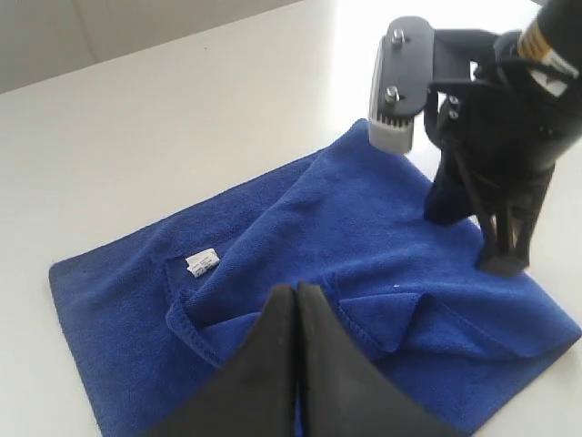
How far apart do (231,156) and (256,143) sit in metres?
0.035

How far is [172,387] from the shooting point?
1.081 feet

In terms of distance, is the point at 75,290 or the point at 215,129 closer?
the point at 75,290

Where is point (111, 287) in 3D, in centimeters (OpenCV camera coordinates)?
(-15.1, 7.6, 38.3)

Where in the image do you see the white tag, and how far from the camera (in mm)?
(202, 261), 400 mm

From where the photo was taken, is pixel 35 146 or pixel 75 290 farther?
pixel 35 146

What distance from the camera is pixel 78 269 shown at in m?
0.395

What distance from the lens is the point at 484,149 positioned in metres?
0.260

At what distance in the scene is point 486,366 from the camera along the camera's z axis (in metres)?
0.342

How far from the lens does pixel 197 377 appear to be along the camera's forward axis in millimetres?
335

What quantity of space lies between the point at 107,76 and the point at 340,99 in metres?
0.308

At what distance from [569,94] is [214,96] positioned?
430mm

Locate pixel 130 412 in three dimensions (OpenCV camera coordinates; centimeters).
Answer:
(-11.2, 15.0, 31.7)

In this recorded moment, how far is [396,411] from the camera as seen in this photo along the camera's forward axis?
0.065 meters

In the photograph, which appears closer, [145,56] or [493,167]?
[493,167]

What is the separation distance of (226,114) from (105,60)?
0.797 feet

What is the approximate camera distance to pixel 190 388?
33.0 centimetres

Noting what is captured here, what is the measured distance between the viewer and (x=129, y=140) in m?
0.510
